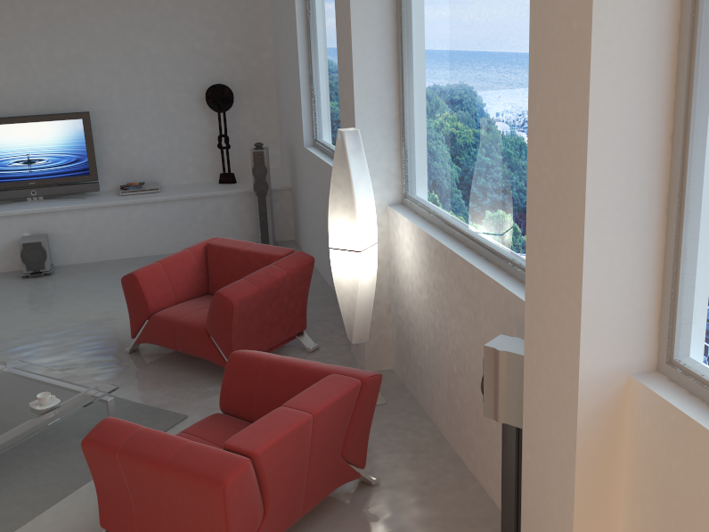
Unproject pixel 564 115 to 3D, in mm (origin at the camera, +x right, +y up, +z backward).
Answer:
(682, 489, -2549)

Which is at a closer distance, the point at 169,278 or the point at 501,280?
the point at 501,280

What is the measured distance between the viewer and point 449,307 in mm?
4392

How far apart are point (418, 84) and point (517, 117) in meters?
1.35

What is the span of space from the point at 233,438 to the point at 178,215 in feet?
18.5

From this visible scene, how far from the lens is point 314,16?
24.0 feet

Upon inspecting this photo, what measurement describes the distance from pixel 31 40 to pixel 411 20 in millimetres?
5249

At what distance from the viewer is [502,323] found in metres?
3.72

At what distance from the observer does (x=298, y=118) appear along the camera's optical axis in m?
7.99

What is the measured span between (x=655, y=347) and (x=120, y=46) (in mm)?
7378

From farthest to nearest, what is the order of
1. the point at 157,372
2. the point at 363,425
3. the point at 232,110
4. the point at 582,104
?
the point at 232,110 → the point at 157,372 → the point at 363,425 → the point at 582,104

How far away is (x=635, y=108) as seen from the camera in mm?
2444

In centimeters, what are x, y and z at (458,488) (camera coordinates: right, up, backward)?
(55, -118, -423)

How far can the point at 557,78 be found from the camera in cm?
256

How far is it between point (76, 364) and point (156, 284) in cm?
86

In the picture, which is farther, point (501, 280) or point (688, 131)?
point (501, 280)

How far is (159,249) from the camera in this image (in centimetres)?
872

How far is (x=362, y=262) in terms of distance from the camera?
485cm

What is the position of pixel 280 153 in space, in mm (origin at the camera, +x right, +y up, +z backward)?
(-886, 1338, -9380)

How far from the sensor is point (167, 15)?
8.61 m

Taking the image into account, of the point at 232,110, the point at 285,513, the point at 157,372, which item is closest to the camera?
the point at 285,513

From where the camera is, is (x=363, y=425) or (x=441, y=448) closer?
(x=363, y=425)

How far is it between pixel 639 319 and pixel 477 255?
1.52 meters
